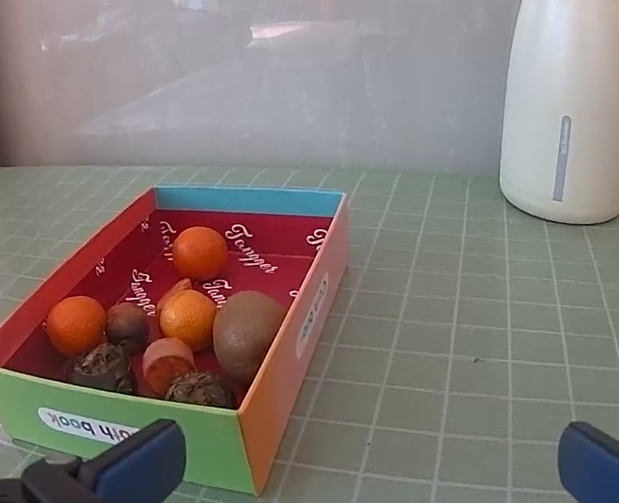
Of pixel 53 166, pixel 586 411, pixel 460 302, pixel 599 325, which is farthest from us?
pixel 53 166

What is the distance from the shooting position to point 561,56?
428mm

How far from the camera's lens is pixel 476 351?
1.132ft

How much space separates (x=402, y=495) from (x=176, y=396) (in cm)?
12.6

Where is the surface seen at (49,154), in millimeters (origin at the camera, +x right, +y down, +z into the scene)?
(-385, -146, 783)

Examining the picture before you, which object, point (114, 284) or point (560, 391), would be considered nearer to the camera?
point (560, 391)

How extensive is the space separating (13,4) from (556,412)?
0.820 m

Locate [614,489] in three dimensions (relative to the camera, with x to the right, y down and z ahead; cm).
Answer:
(5.8, 4.6, 9.3)

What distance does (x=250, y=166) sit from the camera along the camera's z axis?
647 millimetres

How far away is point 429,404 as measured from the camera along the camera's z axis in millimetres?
310

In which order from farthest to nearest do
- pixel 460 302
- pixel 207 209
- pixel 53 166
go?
pixel 53 166 → pixel 207 209 → pixel 460 302

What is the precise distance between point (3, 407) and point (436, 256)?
13.07 inches

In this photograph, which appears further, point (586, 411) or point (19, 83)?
point (19, 83)

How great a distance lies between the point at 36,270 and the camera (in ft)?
1.565

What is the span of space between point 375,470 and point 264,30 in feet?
1.664

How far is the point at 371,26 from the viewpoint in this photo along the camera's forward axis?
58.4cm

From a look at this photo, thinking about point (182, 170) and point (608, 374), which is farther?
point (182, 170)

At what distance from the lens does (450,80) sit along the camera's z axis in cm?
58.5

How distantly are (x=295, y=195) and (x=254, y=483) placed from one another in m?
0.237

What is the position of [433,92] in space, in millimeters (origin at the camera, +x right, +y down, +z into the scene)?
(130, -172, 596)

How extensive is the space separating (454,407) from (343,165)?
40.9 cm

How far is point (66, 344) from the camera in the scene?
1.073ft

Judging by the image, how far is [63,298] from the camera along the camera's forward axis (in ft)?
1.173
